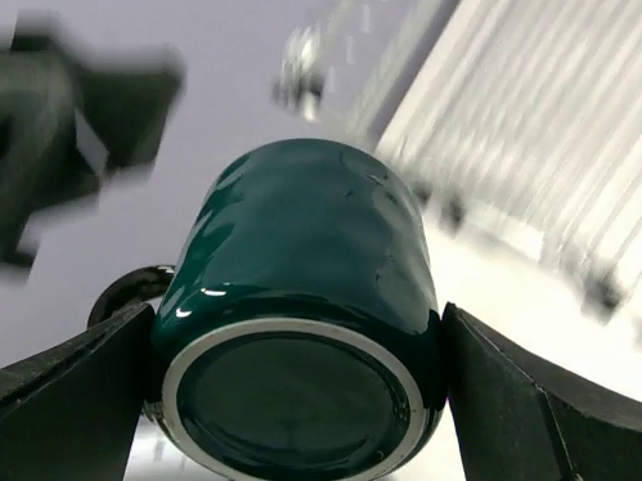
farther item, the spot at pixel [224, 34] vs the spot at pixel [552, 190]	spot at pixel [224, 34]
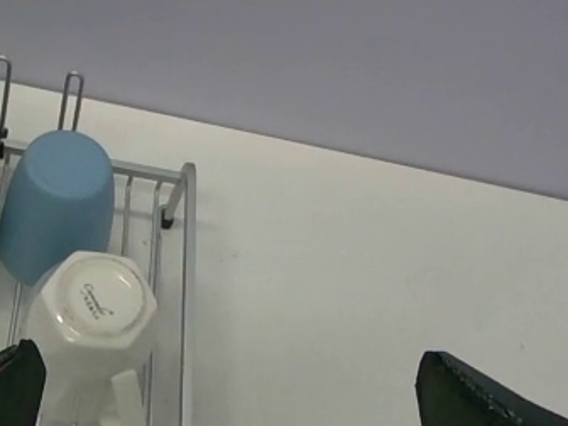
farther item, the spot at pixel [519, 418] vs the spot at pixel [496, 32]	spot at pixel [496, 32]
